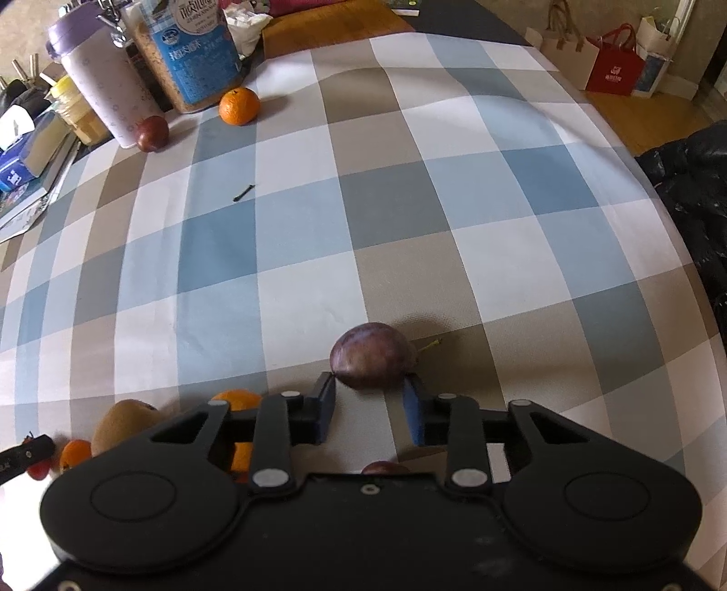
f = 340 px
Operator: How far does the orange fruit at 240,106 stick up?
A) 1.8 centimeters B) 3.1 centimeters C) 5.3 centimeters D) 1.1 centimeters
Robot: B
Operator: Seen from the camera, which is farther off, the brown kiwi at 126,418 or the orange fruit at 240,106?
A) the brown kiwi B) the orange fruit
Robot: B
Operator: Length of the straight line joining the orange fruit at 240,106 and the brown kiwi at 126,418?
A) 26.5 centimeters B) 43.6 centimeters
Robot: A
